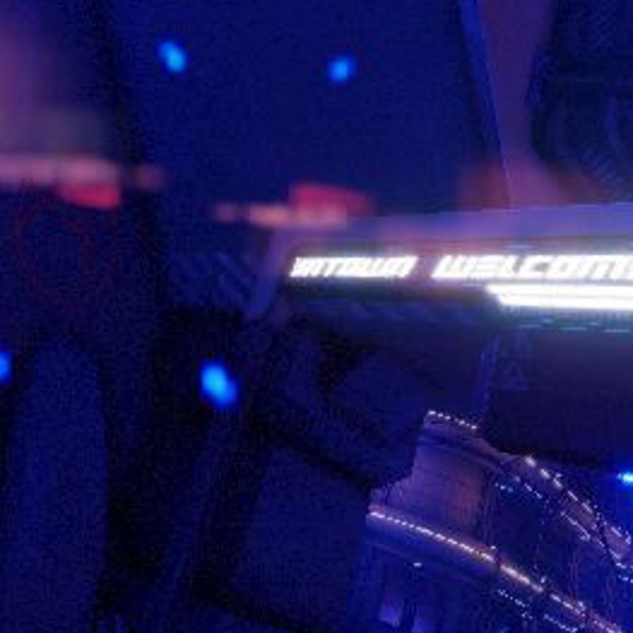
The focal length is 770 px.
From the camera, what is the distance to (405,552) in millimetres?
33920

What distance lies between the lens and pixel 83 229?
9.38 m

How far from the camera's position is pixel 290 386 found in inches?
357

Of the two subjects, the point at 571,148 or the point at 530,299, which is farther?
the point at 571,148

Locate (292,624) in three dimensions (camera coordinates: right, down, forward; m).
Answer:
(-0.38, 3.48, 9.67)

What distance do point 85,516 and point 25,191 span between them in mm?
3721

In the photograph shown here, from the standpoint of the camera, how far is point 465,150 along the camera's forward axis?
726cm

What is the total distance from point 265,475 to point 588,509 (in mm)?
37236

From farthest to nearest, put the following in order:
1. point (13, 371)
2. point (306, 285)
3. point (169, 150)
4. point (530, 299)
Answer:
point (169, 150), point (13, 371), point (306, 285), point (530, 299)

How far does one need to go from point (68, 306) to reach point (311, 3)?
15.3 ft

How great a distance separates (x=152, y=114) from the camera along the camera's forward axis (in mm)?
9480

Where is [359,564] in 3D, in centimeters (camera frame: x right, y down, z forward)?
(142, 992, 3458)

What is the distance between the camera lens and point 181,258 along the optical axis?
1010 cm

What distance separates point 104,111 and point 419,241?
5345 mm

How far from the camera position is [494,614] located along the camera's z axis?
123 feet

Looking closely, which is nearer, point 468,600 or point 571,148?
point 571,148

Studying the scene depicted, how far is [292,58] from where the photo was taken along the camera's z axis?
26.1 feet

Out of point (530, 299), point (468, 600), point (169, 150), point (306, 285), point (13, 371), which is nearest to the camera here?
point (530, 299)

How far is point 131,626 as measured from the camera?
8.77 m

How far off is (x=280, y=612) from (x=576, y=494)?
1383 inches

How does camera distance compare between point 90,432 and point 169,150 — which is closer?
point 90,432

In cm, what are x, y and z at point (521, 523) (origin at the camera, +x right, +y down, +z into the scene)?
(907, 921, 3996)

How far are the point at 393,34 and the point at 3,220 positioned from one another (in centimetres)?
482
